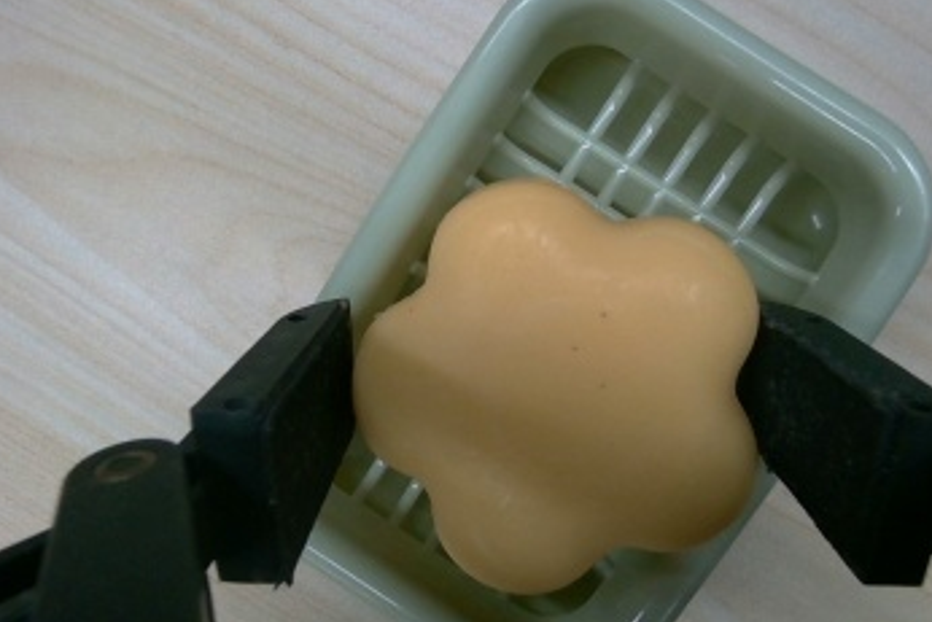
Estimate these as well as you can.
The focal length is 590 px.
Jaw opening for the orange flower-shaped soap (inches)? 1.9 inches
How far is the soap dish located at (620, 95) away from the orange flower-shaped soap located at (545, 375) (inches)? 2.8 inches
